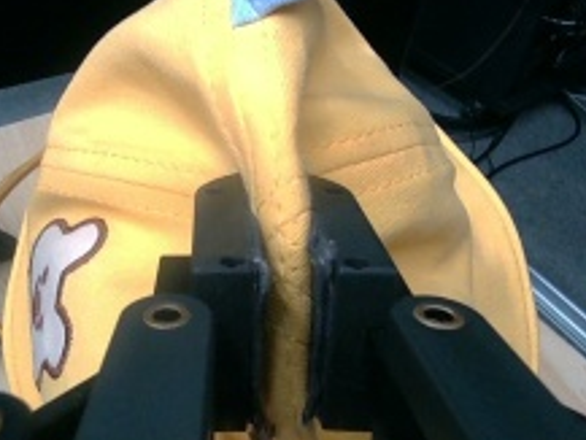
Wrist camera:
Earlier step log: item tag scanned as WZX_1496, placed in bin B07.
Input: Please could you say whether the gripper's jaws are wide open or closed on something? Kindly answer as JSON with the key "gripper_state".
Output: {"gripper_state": "closed on something"}
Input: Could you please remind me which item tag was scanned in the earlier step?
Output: WZX_1496
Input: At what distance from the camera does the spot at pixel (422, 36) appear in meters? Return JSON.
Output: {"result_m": 1.618}
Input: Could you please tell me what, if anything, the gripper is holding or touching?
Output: A yellow fabric hat
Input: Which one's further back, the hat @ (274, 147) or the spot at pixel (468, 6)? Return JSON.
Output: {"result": "spot at pixel (468, 6)"}
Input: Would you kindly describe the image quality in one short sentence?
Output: The image is somewhat soft and low in resolution, with bright light on the fabric.
